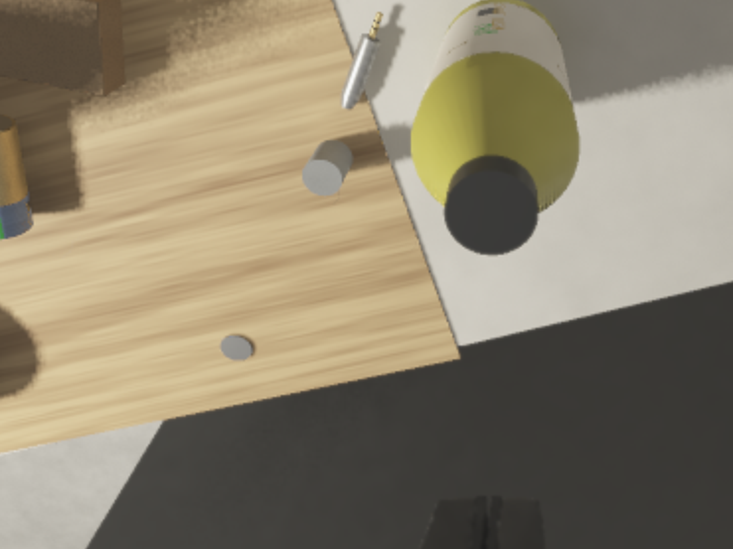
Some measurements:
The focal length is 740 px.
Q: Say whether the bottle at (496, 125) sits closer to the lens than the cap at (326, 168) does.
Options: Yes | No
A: Yes
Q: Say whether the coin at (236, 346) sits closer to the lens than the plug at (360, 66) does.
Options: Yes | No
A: No
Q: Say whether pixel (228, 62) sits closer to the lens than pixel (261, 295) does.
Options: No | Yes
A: Yes
